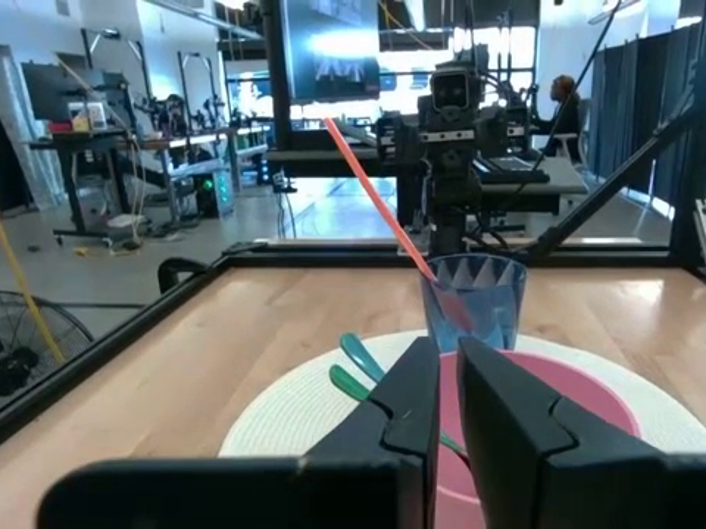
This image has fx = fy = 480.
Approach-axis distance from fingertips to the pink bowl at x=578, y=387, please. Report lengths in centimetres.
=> around 16.9cm
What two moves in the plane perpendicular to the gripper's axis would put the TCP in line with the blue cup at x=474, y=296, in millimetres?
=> right by 47mm, down by 87mm
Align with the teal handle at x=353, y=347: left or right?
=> left
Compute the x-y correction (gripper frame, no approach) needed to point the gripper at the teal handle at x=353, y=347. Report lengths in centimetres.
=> left by 3.9cm, down by 9.6cm
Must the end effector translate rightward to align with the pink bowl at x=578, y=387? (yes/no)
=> yes
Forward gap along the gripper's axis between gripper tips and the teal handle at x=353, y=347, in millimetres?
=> around 174mm
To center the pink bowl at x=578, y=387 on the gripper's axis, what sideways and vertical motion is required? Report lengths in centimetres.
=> right by 10.7cm, down by 12.2cm
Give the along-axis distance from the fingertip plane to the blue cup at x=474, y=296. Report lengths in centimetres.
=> around 23.7cm
